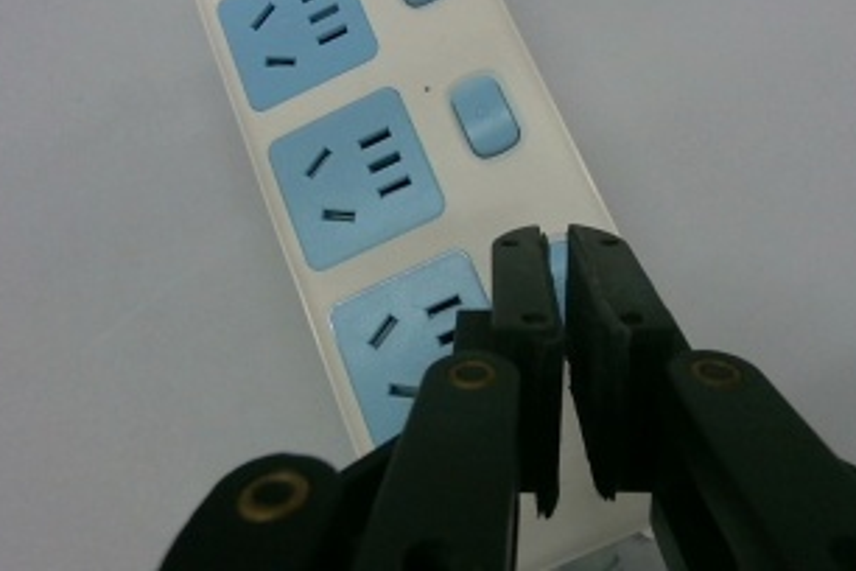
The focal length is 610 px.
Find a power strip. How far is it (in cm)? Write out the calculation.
Position in the image: (412, 152)
Edges: (272, 211), (537, 78)
Apparent span = √((537 − 272)² + (211 − 78)²) = 297 px
Physical span ≈ 6.8 cm
Depth = focal length × physical span / apparent span = 610 × 6.8 / 297 = 14.0 cm
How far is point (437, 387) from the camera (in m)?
0.067
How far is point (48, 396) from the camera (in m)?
0.170
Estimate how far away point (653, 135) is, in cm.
16.2
